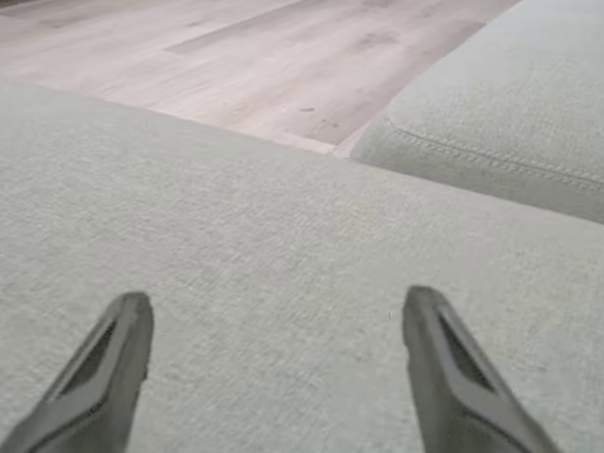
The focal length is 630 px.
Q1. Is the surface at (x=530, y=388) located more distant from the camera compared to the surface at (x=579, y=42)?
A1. No

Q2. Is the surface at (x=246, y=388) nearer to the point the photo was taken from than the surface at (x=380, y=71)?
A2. Yes

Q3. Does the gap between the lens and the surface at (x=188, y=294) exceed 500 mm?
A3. No

